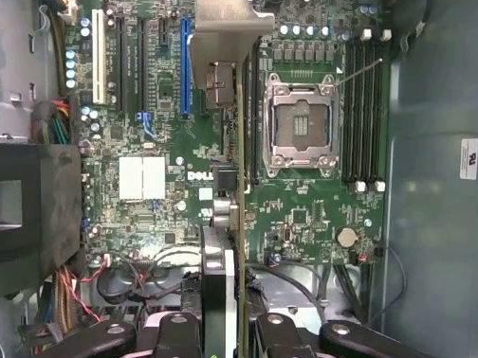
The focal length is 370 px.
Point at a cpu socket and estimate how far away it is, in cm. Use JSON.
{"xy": [301, 111], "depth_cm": 37.0}
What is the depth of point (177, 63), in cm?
36.3
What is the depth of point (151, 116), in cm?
36.5
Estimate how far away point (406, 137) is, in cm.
35.1
